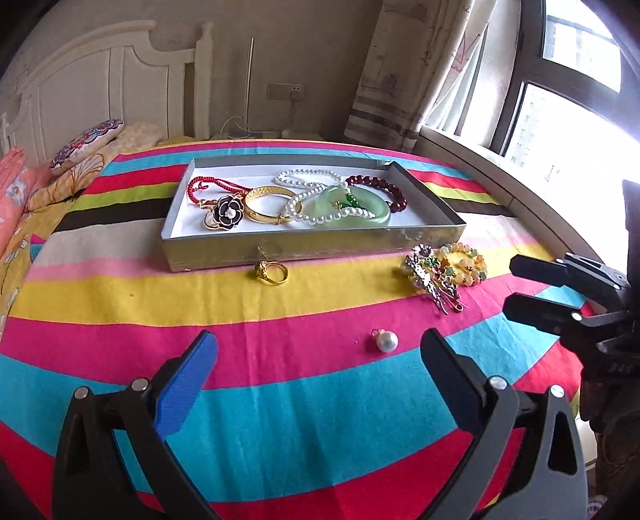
### Which is nearer to us in this shot, the point at [230, 85] or the point at [497, 219]? Answer in a sentence.
The point at [497, 219] is closest.

### Which is nearer to us in this shot, the point at [290, 439] or the point at [415, 213]? Answer in a sentence.
The point at [290, 439] is closest.

### Which is nearer to us in this shot, the point at [486, 224] or the point at [133, 372]? Answer in a sentence.
The point at [133, 372] is closest.

### the point at [305, 249] further than 10 cm from cam
yes

### Please estimate how far the point at [305, 249] lies from the point at [230, 85]. Answer in a sentence.
They're about 107.8 cm apart.

### Judging from the image, how far is the point at [133, 372] from the point at [486, 224]? Tell me briefly.
Best guess: 45.5 cm.

### Please estimate how far the point at [290, 439] lies from the point at [497, 219]. Tell me briefly.
Around 46.0 cm.

